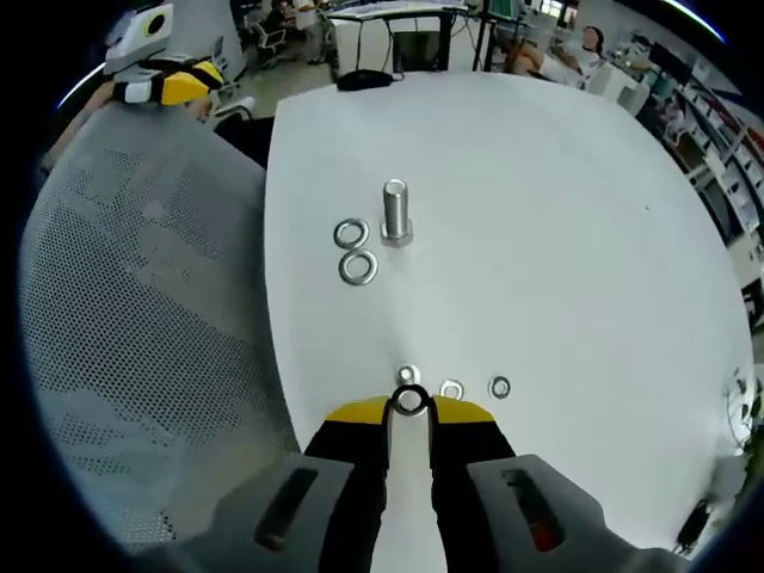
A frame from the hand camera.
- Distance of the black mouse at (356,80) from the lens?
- 37 centimeters.
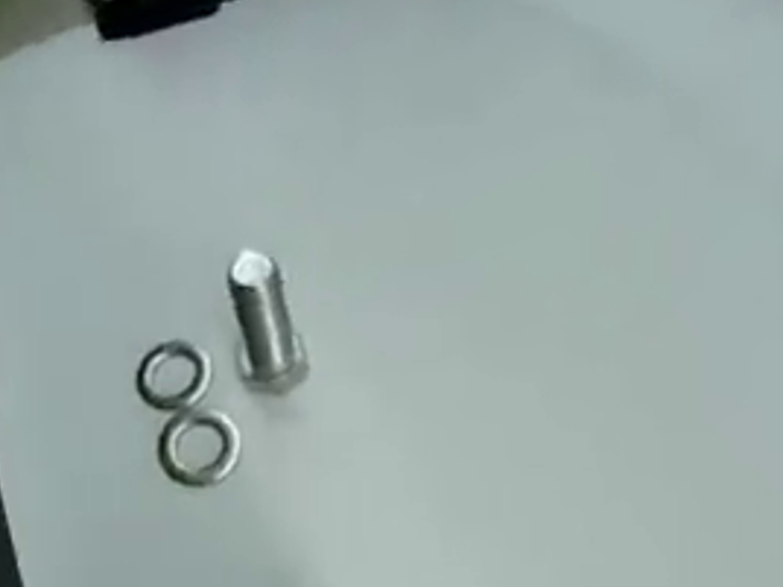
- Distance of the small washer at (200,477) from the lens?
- 25 centimeters.
